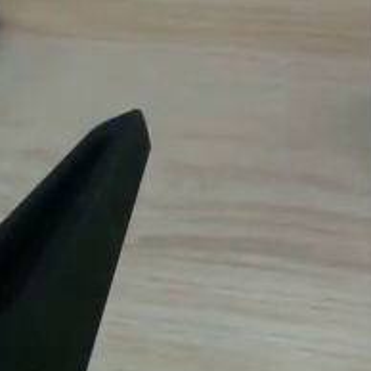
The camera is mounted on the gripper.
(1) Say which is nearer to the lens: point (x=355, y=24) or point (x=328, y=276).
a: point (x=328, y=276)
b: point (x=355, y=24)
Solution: a
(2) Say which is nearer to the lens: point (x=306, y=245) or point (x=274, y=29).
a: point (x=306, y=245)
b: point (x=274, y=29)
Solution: a
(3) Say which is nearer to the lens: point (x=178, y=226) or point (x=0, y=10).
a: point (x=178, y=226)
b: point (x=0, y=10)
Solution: a
